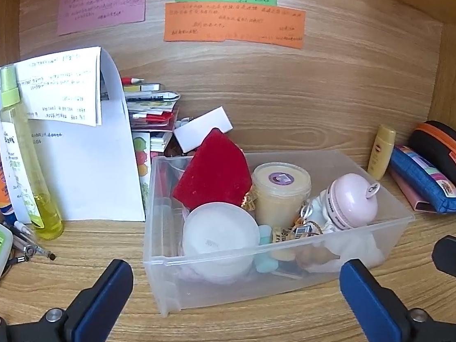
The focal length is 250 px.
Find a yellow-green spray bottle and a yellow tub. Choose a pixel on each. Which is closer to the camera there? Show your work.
Yellow-green spray bottle: pixel (24, 163), depth ≈ 20.3 cm
Yellow tub: pixel (280, 192), depth ≈ 25.7 cm
Compare the depths: 20.3 < 25.7
Answer: yellow-green spray bottle
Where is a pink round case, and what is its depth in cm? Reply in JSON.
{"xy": [351, 198], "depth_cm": 24.1}
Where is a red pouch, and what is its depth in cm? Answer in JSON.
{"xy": [214, 173], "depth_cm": 24.0}
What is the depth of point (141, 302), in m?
0.207
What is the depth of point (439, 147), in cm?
33.0
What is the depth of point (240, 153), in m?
0.255
